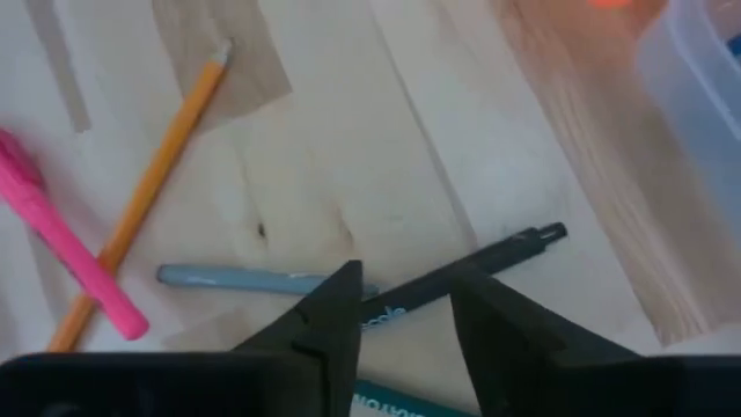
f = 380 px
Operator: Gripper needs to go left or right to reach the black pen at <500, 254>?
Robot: right
